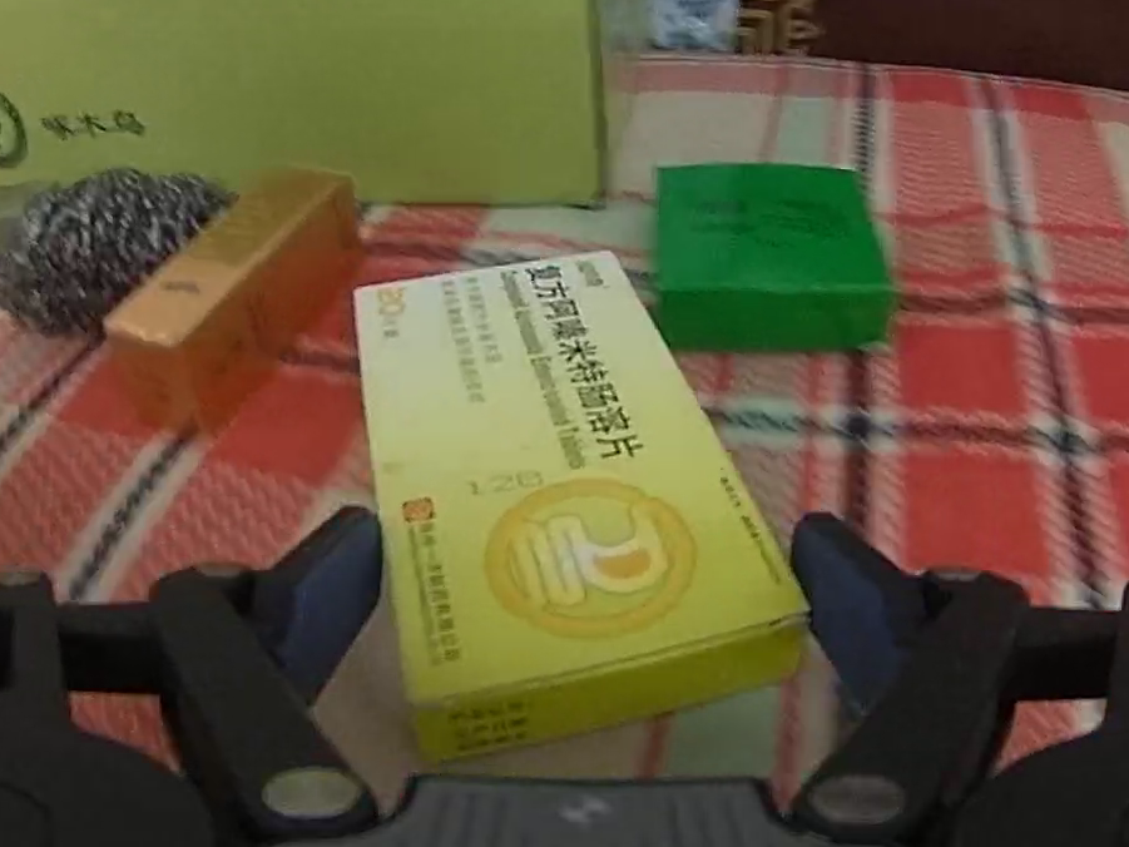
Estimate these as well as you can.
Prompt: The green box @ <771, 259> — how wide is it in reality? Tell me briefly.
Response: It's about 58 millimeters across.

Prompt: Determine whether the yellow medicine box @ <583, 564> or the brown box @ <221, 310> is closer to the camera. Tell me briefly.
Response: It looks like the yellow medicine box is nearer.

